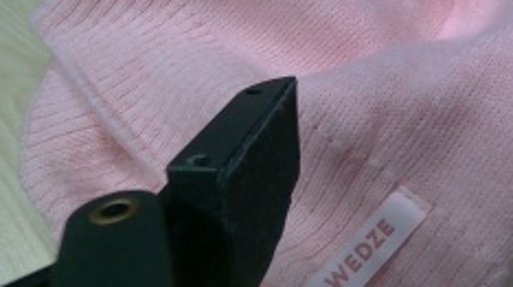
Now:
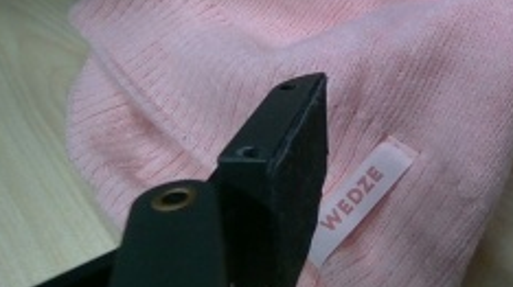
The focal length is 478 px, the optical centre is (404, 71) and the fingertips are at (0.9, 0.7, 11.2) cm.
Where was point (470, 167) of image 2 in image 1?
[495, 229]
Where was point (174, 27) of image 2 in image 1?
[156, 44]
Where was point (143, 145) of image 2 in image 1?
[111, 174]
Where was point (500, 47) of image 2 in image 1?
out of view
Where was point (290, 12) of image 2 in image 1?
[288, 38]
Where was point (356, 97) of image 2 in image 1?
[369, 143]
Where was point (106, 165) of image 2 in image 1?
[67, 197]
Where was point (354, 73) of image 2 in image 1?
[370, 117]
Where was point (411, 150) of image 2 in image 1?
[424, 203]
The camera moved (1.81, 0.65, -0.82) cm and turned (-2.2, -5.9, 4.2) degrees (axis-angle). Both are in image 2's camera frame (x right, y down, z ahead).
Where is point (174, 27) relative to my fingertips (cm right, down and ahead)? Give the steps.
In image 1: (156, 44)
Lens distortion: small
Without the rotation = (156, 44) rotated by (2.2, 5.9, -4.2) degrees = (213, 43)
Shift in x = 213 - 174 = 39 px
Pixels from centre = 213 - 404 = -191 px
Depth = (focal length · move right - pixels from centre · move ahead) / shift = (478 · 1.81 - (-191) · (-0.82)) / 39 = (865.18 - 156.62) / 39 = 708.56 / 39 = 18.2 cm
Right of the camera = (x - centre x) · depth / focal length = (174 - 404) · 18.2 / 478 = -8.8 cm
Down from the camera = (y - centre y) · depth / focal length = (27 - 71) · 18.2 / 478 = -1.7 cm
From the fingertips = (right, down, depth) - fingertips = (-8.8, -1.7, 18.2) - (0.9, 0.7, 11.2) = (-9.7, -2.4, 7.0) cm
If I closed now, would that point be between the fingertips? no
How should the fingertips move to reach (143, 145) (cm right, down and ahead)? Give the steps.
In image 1: (111, 174)
Lens distortion: small
Without the rotation = (111, 174) rotated by (2.2, 5.9, -4.2) degrees = (184, 168)
Shift in x = 184 - 143 = 41 px
Pixels from centre = 184 - 404 = -220 px
Depth = (focal length · move right - pixels from centre · move ahead) / shift = (478 · 1.81 - (-220) · (-0.82)) / 41 = (865.18 - 180.4) / 41 = 684.78 / 41 = 16.7 cm
Right of the camera = (x - centre x) · depth / focal length = (143 - 404) · 16.7 / 478 = -9.1 cm
Down from the camera = (y - centre y) · depth / focal length = (145 - 71) · 16.7 / 478 = 2.6 cm
From the fingertips = (right, down, depth) - fingertips = (-9.1, 2.6, 16.7) - (0.9, 0.7, 11.2) = (-10.0, 1.9, 5.5) cm
If I closed now, would that point be between the fingertips? no
